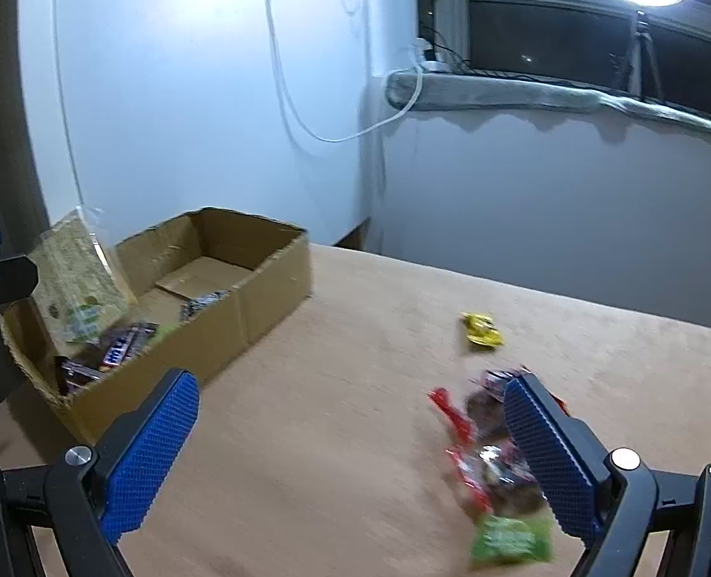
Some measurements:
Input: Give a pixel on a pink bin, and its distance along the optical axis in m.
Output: Pink bin not found
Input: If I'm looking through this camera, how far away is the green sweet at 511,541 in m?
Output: 0.153
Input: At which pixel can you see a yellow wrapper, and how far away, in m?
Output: 483,331, 0.304 metres
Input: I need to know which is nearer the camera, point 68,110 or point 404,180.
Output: point 68,110
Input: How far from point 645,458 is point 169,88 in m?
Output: 0.541
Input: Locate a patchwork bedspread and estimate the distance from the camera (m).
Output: Not in frame
